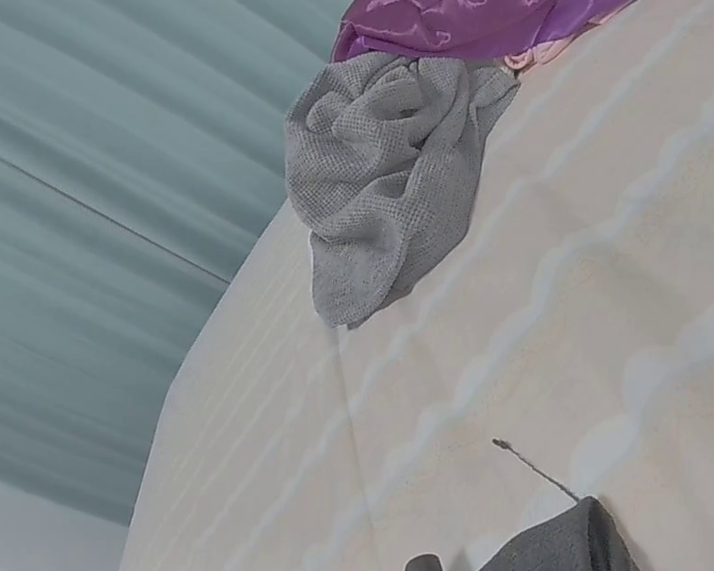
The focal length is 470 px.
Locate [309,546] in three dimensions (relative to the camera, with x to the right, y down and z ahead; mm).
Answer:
(-32, 147, 246)

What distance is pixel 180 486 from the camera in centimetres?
66.0

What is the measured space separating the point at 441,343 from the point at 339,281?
0.427 feet

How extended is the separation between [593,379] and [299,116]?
0.936 ft

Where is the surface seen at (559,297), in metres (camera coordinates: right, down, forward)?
(0.081, 0.003, 0.181)

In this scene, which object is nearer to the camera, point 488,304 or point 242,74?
point 488,304

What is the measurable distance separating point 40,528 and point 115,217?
5.443ft

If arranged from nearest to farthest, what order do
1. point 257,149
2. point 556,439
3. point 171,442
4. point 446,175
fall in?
point 556,439 → point 446,175 → point 171,442 → point 257,149

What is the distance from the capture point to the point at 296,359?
1.409 feet

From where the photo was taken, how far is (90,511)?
7.383ft

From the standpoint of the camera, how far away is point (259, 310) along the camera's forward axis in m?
0.739

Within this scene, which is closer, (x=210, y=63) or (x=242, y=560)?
(x=242, y=560)

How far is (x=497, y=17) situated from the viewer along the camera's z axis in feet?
1.111

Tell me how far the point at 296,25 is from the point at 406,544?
1504 millimetres

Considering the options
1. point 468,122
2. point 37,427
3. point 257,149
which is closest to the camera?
point 468,122

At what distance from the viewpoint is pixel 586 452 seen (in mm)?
130

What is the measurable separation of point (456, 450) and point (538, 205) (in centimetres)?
13.1

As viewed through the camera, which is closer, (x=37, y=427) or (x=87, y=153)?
(x=87, y=153)

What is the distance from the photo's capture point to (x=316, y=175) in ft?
1.081

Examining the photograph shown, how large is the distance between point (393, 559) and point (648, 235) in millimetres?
170

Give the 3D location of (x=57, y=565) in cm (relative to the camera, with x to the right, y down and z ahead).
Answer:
(-156.0, 124.6, 192.5)

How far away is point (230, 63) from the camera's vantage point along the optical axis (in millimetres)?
1417

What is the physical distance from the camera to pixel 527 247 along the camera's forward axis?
219 millimetres
